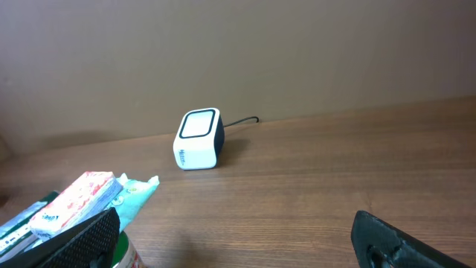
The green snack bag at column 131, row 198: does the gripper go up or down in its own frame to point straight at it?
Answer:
down
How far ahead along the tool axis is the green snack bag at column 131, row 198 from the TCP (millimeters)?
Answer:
135 mm
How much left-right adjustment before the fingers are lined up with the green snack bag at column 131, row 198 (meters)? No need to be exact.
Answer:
left by 0.11 m
